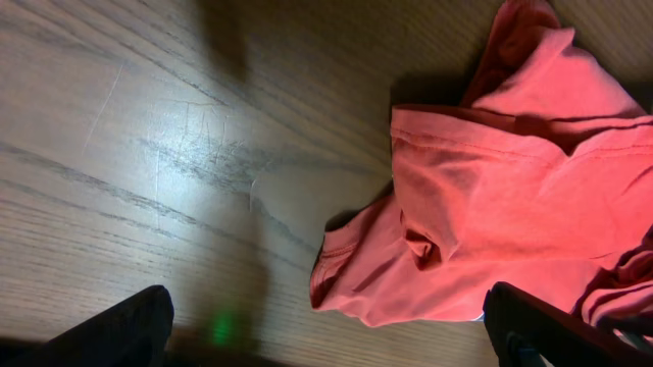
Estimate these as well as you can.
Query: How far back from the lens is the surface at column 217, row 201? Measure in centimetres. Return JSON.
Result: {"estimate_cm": 19.8}
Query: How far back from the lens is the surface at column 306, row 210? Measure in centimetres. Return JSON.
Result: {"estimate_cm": 21.4}
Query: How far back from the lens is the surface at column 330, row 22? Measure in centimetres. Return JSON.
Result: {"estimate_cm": 16.5}
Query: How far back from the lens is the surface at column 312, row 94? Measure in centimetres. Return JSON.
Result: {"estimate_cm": 18.0}
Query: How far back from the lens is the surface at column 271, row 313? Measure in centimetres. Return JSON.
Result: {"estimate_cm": 25.1}
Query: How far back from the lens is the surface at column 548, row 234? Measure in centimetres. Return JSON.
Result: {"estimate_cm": 25.1}
